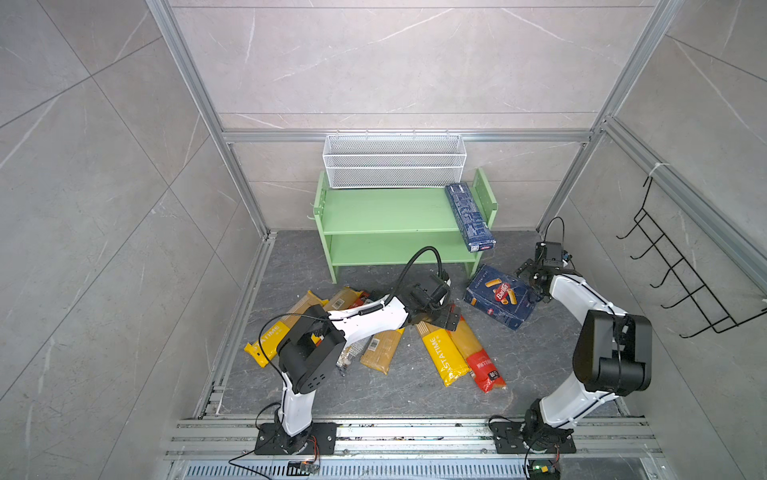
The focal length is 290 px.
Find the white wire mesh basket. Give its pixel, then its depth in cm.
(346, 166), 101.9 cm
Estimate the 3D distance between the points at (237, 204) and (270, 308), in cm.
40.7
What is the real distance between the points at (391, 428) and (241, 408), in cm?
41.7
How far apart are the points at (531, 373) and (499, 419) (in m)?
0.176
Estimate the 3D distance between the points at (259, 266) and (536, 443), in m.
1.060
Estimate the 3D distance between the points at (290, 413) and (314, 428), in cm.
22.8
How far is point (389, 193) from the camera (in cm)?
95.2
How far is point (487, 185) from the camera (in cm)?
85.3
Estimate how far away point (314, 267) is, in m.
1.114
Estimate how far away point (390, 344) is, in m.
0.889
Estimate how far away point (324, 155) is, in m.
0.862
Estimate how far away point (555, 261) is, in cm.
74.5
